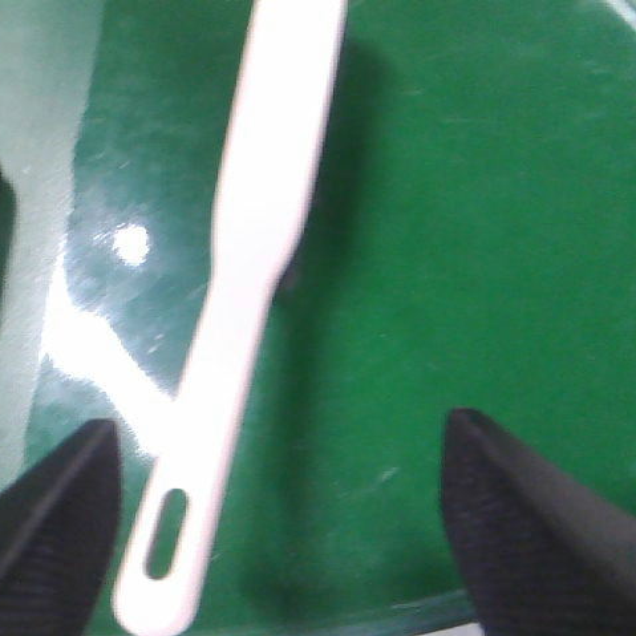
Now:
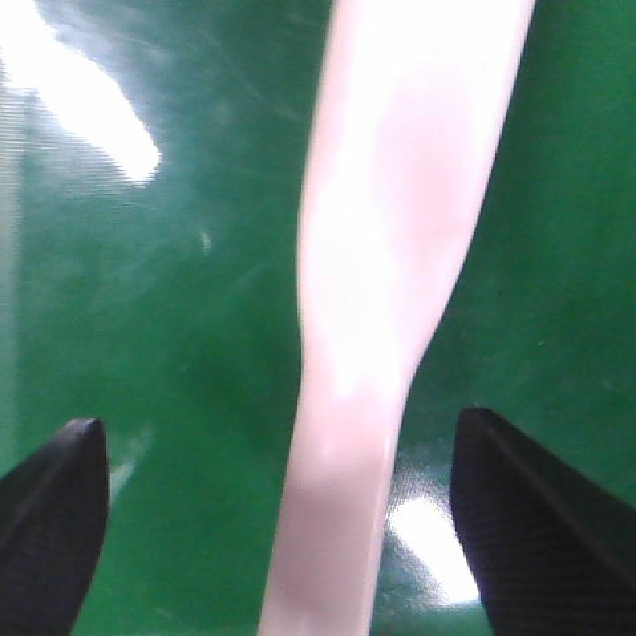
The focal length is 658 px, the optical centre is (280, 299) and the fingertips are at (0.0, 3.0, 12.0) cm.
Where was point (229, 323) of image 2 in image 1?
[182, 319]
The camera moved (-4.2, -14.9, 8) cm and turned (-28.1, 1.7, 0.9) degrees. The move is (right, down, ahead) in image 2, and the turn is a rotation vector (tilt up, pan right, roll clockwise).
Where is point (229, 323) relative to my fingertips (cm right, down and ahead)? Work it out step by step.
In image 1: (182, 319)
Lens distortion: small
Corrected for the turn = (182, 319) rotated by (28.1, -1.7, -0.9) degrees = (147, -26)
Parallax in y = -26 - 323 = -349 px
Pixels from centre = -26 - 299 = -325 px
Depth = (focal length * move down - pixels from centre * move ahead) / parallax = (658 * (-14.9) - (-325) * 8) / (-349) = (-9804.2 - (-2600)) / (-349) = -7204.2 / (-349) = 20.6 cm
Right of the camera = (x - centre x) * depth / focal length = (229 - 280) * 20.6 / 658 = -1.6 cm
Down from the camera = (y - centre y) * depth / focal length = (323 - 299) * 20.6 / 658 = 0.8 cm
Offset = (right, down, depth) - fingertips = (-1.6, 0.8, 20.6) - (0.0, 3.0, 12.0) = (-1.6, -2.2, 8.6) cm
Is that point where the fingertips would close? no
